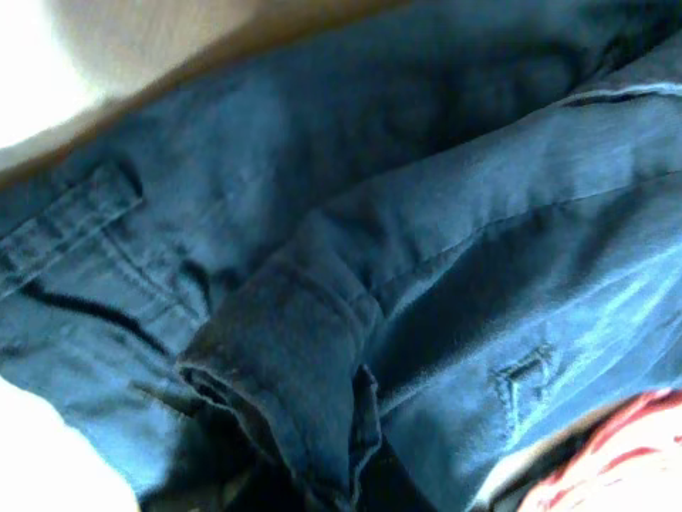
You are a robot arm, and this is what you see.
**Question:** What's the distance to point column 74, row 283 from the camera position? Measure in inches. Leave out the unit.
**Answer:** 5.4

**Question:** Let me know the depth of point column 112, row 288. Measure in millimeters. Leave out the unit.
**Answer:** 142

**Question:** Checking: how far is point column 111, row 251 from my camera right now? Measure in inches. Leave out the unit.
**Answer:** 5.4

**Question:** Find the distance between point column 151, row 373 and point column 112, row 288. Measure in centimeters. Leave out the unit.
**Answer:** 3.6

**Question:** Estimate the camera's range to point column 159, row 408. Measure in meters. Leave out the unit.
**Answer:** 0.168

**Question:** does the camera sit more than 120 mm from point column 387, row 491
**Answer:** no

